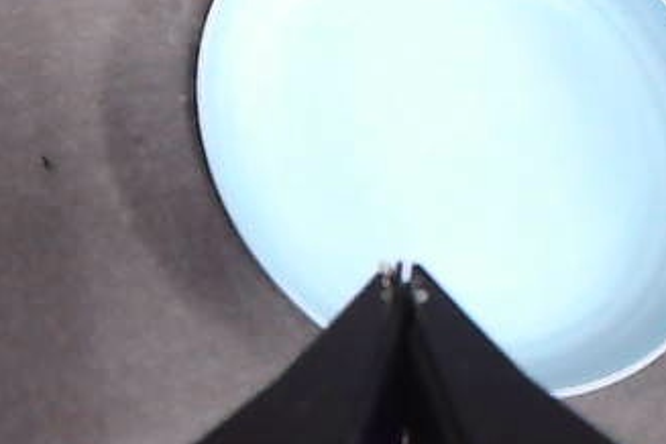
In the pointing direction, the distance still to close between the jaws and the plate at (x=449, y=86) is 0.211 meters.
The horizontal offset in the image from the tool tip to the plate is 0.017 meters to the right.
